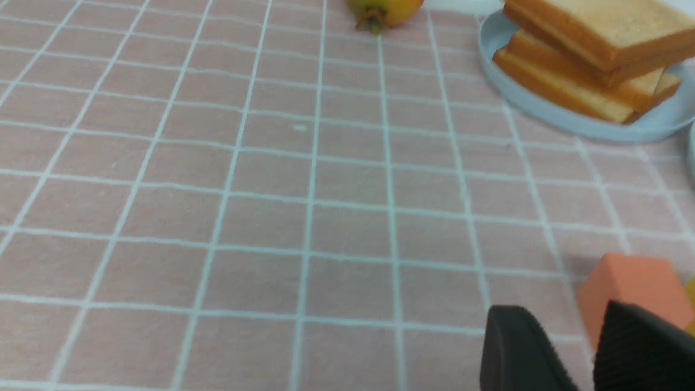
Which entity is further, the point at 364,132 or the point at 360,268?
the point at 364,132

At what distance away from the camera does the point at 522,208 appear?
326 millimetres

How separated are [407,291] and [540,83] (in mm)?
227

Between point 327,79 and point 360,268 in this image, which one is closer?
point 360,268

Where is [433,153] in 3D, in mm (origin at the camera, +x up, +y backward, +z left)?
(27, -352, -56)

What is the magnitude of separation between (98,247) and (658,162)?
14.35 inches

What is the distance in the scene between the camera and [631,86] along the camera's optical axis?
395mm

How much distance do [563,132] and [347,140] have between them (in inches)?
6.43

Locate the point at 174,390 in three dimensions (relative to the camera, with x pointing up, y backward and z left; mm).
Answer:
(-75, -208, 66)

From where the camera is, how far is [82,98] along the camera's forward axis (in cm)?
33.6

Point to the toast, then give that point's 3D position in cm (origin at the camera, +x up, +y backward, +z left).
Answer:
[605, 20], at (12.0, -37.7, -17.7)

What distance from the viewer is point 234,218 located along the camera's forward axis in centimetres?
28.2

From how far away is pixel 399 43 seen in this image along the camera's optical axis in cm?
45.4

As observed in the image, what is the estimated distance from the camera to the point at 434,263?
0.28 metres

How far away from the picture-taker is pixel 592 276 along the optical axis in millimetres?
268

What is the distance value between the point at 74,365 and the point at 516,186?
25.8 cm

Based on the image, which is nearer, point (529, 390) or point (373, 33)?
point (529, 390)

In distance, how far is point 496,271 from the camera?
0.28 meters
